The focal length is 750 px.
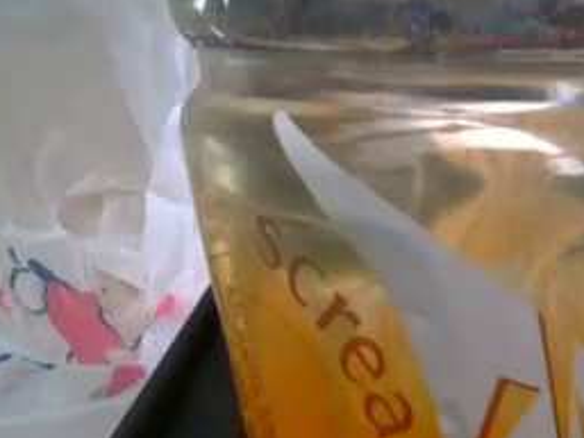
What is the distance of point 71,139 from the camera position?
0.38m

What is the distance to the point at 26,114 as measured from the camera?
1.242 feet

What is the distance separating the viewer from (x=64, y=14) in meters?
0.35

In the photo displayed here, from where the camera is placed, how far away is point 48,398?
0.21m

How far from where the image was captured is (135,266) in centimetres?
35.1

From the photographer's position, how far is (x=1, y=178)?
364mm

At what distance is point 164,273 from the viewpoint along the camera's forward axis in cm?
34.1

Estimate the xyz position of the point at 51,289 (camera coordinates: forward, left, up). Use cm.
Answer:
(33.4, 10.1, -3.1)

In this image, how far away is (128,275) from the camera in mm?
349

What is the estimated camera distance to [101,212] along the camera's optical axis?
371 mm
